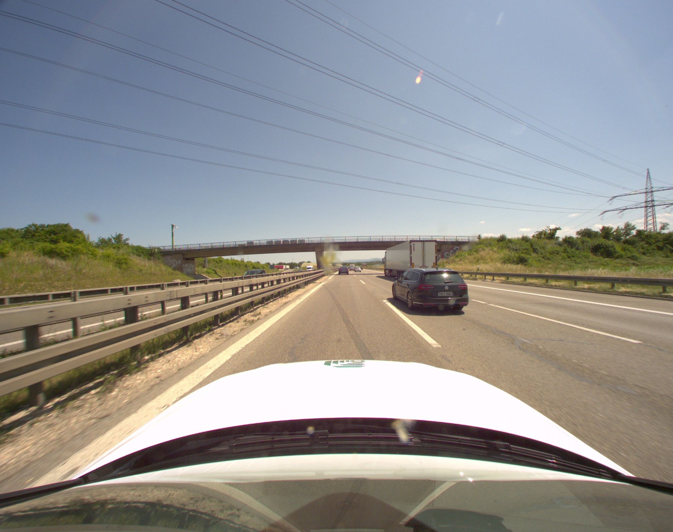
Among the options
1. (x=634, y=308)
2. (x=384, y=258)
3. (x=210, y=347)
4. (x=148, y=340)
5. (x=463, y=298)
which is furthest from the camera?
(x=384, y=258)

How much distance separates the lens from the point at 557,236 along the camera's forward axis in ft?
185

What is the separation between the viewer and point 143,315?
7.94 meters

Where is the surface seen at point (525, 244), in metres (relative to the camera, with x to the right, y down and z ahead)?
(30.81, -3.36, 42.14)

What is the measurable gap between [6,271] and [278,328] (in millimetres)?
33368

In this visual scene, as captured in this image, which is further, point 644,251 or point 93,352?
point 644,251

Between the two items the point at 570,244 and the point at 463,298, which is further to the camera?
the point at 570,244

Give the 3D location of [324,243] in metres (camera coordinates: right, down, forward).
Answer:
(-3.32, -3.95, 48.75)

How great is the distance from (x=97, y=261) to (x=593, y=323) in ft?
160

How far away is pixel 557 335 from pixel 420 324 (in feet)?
9.24

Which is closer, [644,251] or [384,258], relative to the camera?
[384,258]

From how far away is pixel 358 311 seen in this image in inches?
343

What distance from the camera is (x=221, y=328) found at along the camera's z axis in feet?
21.8

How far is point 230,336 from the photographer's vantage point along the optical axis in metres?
5.85

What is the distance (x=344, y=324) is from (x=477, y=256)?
3986 cm

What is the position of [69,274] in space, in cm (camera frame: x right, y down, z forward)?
(-3040, 112, 2820)

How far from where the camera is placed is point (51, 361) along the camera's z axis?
104 inches

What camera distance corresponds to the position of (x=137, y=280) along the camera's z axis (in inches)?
1402

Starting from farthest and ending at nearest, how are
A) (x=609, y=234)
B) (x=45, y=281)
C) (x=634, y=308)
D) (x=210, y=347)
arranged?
(x=609, y=234) > (x=45, y=281) > (x=634, y=308) > (x=210, y=347)

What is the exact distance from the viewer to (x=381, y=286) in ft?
65.6

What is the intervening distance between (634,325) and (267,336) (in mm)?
8809

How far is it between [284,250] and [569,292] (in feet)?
143

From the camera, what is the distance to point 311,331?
6.05 metres
